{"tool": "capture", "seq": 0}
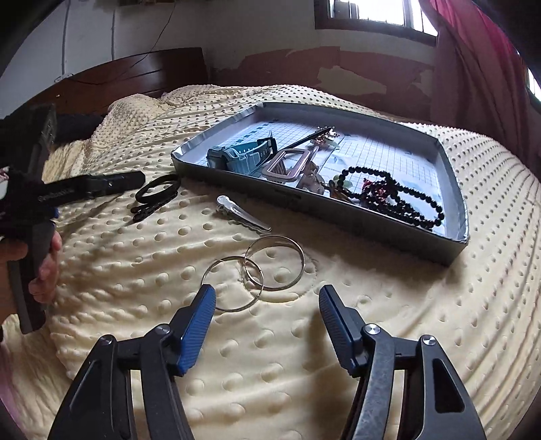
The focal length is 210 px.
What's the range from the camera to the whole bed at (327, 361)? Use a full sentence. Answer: From the viewpoint of this photo, the whole bed at (327, 361) is 9 cm away.
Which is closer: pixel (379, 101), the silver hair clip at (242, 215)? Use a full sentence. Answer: Of pixel (379, 101) and the silver hair clip at (242, 215), nearest the camera position is the silver hair clip at (242, 215).
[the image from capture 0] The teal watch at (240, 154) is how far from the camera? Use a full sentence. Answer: The estimated depth of the teal watch at (240, 154) from the camera is 20 cm.
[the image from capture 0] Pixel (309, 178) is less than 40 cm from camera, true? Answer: yes
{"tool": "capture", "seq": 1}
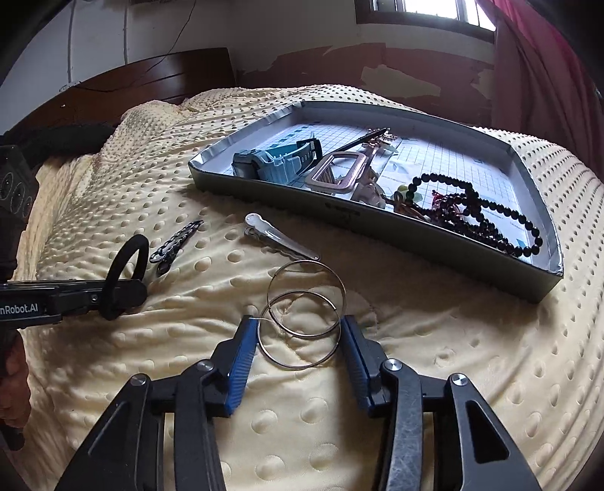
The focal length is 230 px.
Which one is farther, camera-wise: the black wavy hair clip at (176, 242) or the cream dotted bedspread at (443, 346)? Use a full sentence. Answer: Seen from the camera, of the black wavy hair clip at (176, 242) and the cream dotted bedspread at (443, 346) the further one is the black wavy hair clip.
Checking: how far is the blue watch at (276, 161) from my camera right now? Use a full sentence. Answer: The blue watch at (276, 161) appears at a camera distance of 17 cm.
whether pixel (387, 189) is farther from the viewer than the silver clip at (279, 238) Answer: yes
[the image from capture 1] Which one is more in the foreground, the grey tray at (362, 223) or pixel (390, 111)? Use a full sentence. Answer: When the grey tray at (362, 223) and pixel (390, 111) are compared by distance to the camera, the closer is the grey tray at (362, 223).
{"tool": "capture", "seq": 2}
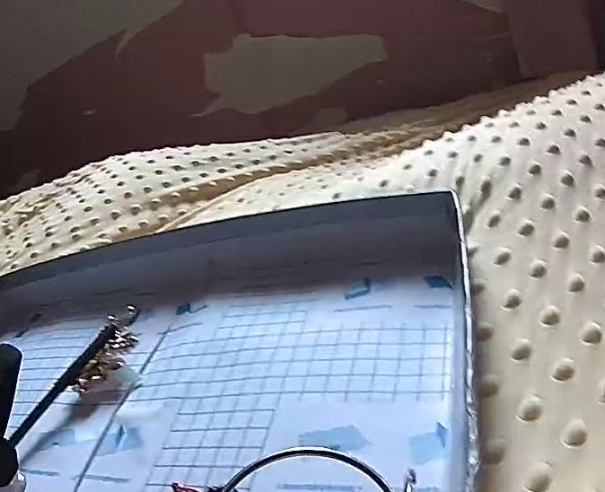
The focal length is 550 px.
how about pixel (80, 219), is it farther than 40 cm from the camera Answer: yes
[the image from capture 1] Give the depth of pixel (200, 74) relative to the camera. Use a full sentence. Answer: The distance from the camera to pixel (200, 74) is 93 cm.
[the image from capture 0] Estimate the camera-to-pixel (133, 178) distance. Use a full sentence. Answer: In camera coordinates, pixel (133, 178) has a depth of 16 cm.
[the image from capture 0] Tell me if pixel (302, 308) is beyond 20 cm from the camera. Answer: no
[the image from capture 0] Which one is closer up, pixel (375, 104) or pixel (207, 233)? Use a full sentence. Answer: Looking at pixel (375, 104) and pixel (207, 233), what sits nearer the lens is pixel (207, 233).
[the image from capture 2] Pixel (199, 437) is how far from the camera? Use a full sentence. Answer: Pixel (199, 437) lies at roughly 22 cm from the camera.
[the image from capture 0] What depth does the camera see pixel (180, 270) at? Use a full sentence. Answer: Relative to the camera, pixel (180, 270) sits at a depth of 15 cm.
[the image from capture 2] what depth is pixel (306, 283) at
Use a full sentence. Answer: Pixel (306, 283) is at a depth of 30 cm.
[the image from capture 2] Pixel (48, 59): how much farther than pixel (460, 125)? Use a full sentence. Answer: Pixel (48, 59) sits deeper in the scene than pixel (460, 125), by 49 cm.
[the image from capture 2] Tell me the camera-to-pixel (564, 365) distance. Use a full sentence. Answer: The camera is separated from pixel (564, 365) by 19 cm.
